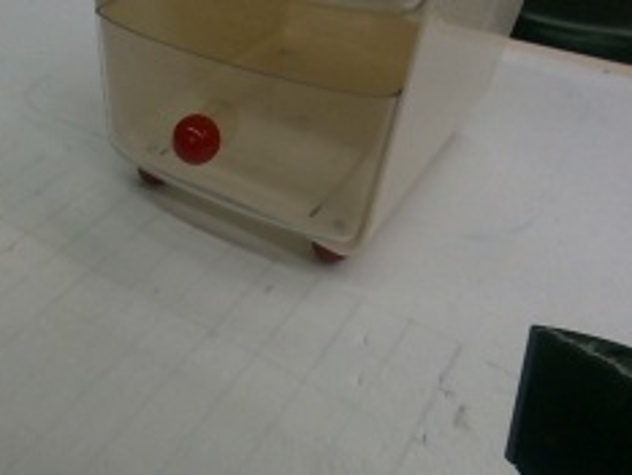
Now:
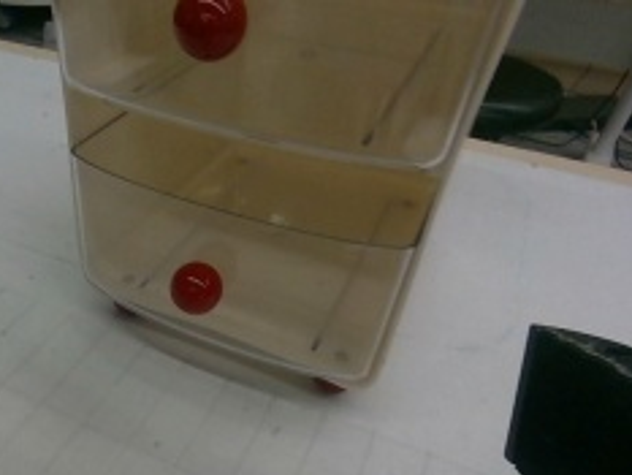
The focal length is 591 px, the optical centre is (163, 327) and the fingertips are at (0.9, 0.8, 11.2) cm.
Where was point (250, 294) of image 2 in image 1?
[260, 164]
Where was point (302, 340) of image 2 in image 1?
[302, 207]
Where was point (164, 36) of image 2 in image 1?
out of view
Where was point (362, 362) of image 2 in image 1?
[352, 225]
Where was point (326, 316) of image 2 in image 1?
[331, 189]
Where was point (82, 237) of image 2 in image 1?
[108, 102]
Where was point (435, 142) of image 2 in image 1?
out of view
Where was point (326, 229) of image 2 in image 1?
[317, 81]
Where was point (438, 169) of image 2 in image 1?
[415, 13]
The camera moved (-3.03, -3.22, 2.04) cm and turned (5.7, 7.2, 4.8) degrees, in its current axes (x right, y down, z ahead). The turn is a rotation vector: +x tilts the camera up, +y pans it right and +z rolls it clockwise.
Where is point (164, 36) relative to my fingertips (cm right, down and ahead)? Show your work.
In image 1: out of view, so can't triangulate
Estimated depth ≈ 16.5 cm
Right of the camera = (x − centre x) × depth ÷ focal length = (164 − 163) × 16.5 ÷ 591 = 0.0 cm
Down from the camera = (y − centre y) × depth ÷ focal length = (36 − 327) × 16.5 ÷ 591 = -8.1 cm
Offset = (right, down, depth) − fingertips = (0.0, -8.1, 16.5) − (0.9, 0.8, 11.2) = (-0.9, -8.9, 5.3) cm
Between the fingers? no
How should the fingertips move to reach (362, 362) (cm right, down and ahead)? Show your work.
In image 1: (352, 225)
Lens distortion: small
Without the rotation = (352, 225) rotated by (-5.7, -7.2, -4.8) degrees = (265, 275)
Parallax in x = 265 − 362 = -97 px
Pixels from centre = 265 − 163 = 102 px
Depth = (focal length × move right − pixels from centre × move ahead) ÷ parallax = (591 × (-3.03) − 102 × 2.04) ÷ (-97) = (-1790.73 − 208.08) ÷ (-97) = -1998.81 ÷ (-97) = 20.6 cm
Right of the camera = (x − centre x) × depth ÷ focal length = (362 − 163) × 20.6 ÷ 591 = 6.9 cm
Down from the camera = (y − centre y) × depth ÷ focal length = (362 − 327) × 20.6 ÷ 591 = 1.2 cm
Offset = (right, down, depth) − fingertips = (6.9, 1.2, 20.6) − (0.9, 0.8, 11.2) = (6.0, 0.4, 9.4) cm
Between the fingers? no
